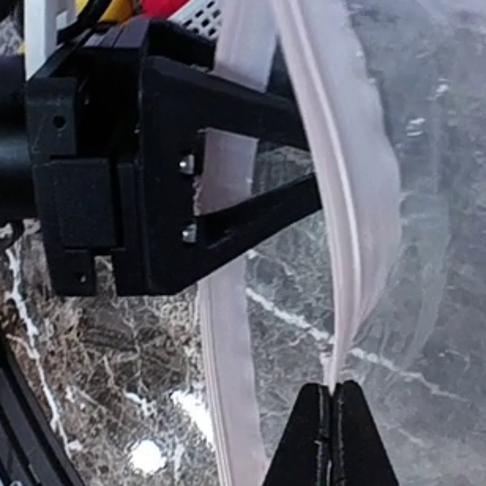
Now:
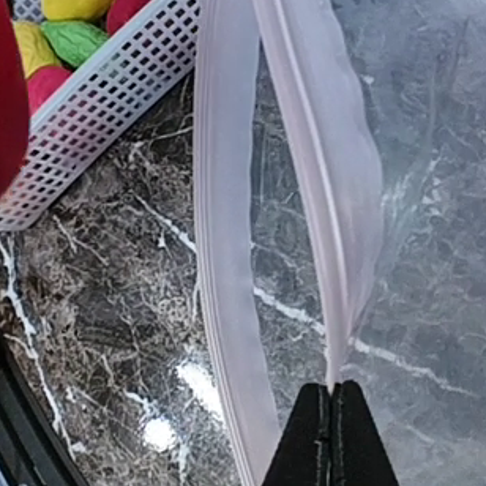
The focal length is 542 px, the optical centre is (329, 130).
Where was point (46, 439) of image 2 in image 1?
[43, 437]
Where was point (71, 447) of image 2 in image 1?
[68, 445]
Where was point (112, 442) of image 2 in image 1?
[109, 441]
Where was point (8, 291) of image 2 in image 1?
[13, 293]
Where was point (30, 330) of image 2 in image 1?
[33, 331]
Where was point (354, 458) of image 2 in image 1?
on the gripper
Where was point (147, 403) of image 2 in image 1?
[146, 403]
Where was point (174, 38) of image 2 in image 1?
hidden
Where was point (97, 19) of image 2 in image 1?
hidden
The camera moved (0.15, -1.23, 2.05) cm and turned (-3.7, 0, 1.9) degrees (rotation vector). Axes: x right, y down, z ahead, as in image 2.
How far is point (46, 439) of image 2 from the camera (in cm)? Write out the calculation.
In image 1: (43, 437)
Lens distortion: too large to triangulate
Depth ≈ 32.9 cm
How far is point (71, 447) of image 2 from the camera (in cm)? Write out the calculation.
In image 1: (68, 445)
Lens distortion: too large to triangulate
Depth ≈ 32.1 cm
